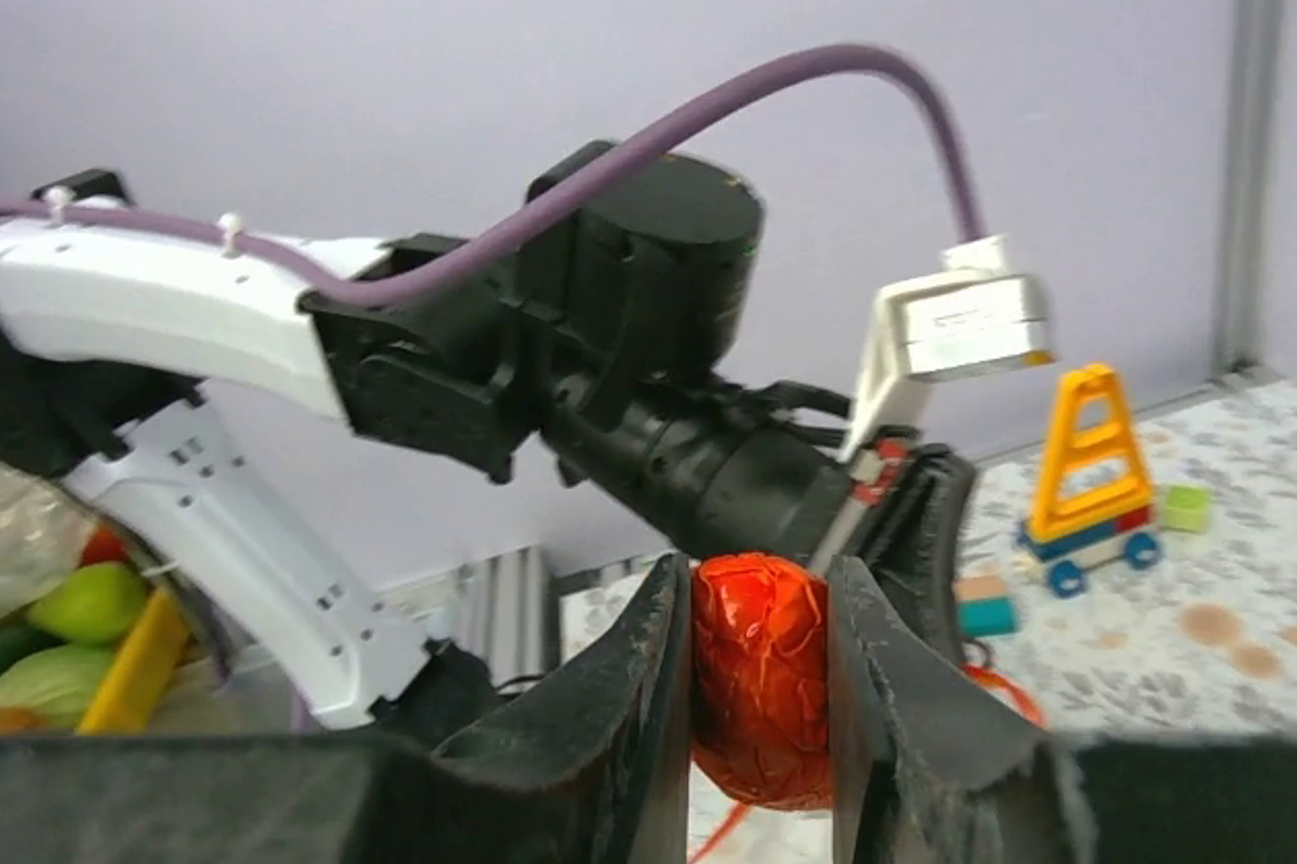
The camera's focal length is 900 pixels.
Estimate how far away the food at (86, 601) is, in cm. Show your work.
Actual size ≈ 7.1 cm
Endpoints: (69, 578), (117, 640)
Apparent size = √((117 − 69)² + (640 − 578)²) = 78 px
Depth = focal length × actual size / apparent size = 900 × 7.1 / 78 = 81.9 cm
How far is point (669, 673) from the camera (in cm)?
10.0
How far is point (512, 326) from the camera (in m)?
0.288
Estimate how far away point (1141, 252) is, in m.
0.831
